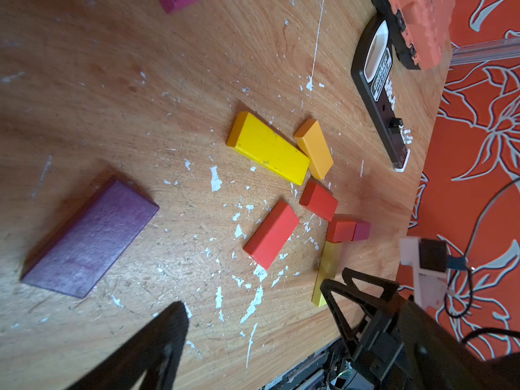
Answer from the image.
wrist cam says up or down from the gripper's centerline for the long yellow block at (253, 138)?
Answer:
Up.
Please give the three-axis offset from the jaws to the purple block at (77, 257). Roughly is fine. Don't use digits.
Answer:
Eleven centimetres to the left, one centimetre up and three centimetres forward.
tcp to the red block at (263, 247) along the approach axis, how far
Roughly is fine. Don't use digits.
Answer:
Ten centimetres.
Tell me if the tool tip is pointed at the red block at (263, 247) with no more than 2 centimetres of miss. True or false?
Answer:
False.
